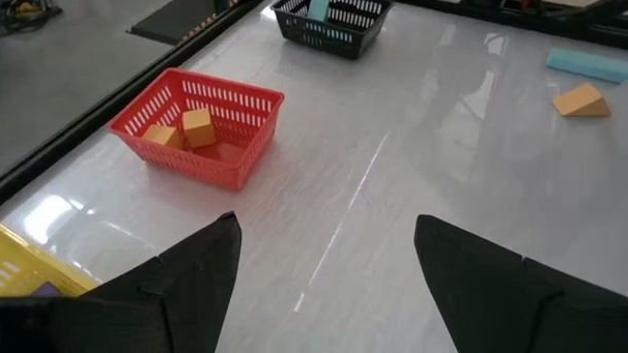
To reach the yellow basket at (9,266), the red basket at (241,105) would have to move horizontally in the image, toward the left.
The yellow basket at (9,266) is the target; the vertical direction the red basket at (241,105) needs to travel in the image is down.
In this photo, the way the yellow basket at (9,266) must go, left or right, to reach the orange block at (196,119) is right.
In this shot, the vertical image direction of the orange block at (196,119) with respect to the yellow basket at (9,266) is up.
